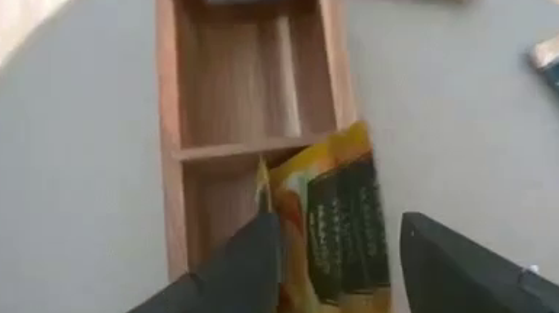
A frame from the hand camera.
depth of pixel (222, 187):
22 centimetres.
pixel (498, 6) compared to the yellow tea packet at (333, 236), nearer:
The yellow tea packet at (333, 236).
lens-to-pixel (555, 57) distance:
23 centimetres.
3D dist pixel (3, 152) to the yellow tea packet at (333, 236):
18 centimetres.
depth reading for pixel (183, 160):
19 centimetres.
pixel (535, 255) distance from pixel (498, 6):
13 centimetres.
